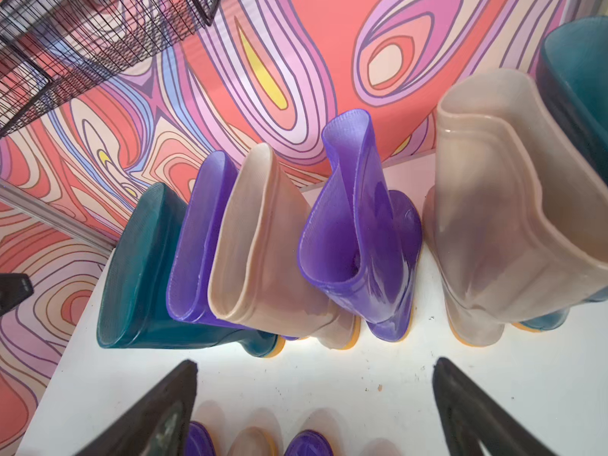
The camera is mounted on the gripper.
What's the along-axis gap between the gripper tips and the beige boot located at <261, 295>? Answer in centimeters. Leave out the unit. 9.2
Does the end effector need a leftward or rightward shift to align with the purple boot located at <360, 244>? right
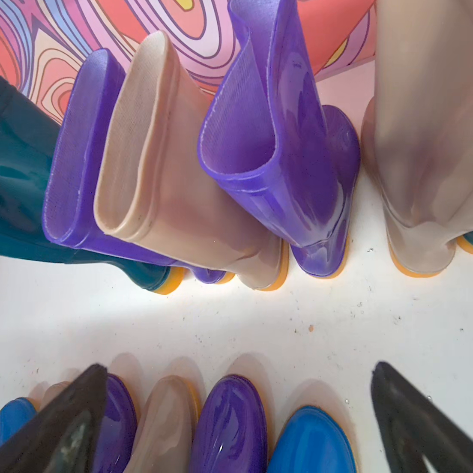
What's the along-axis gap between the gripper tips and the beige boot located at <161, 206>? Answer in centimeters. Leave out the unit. 10.5
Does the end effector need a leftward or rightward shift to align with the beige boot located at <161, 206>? left
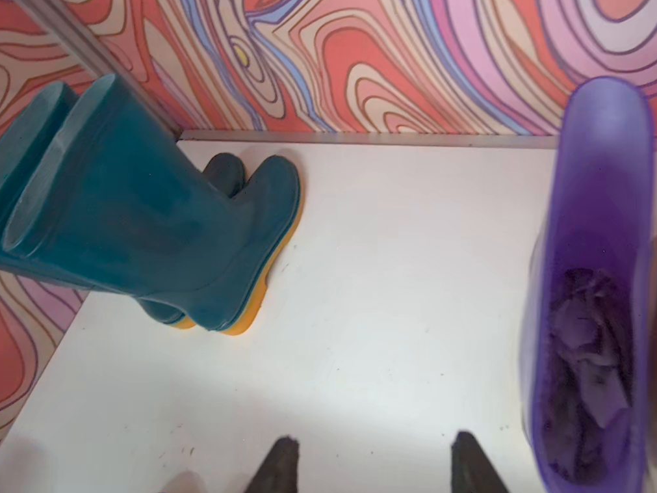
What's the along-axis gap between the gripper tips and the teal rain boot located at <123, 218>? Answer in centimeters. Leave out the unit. 28.6
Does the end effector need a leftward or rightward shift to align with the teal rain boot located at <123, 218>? left
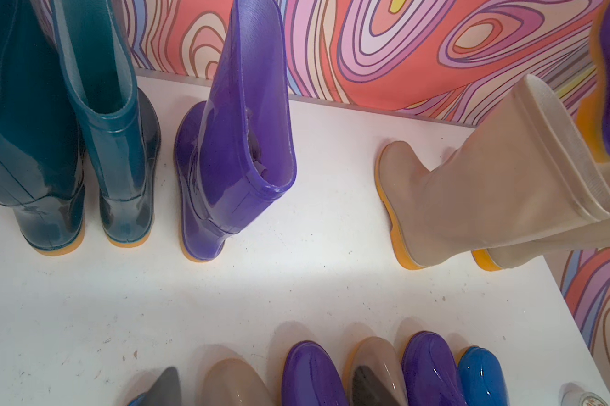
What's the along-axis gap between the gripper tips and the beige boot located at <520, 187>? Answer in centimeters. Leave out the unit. 25.8
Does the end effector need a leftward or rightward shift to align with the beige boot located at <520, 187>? right
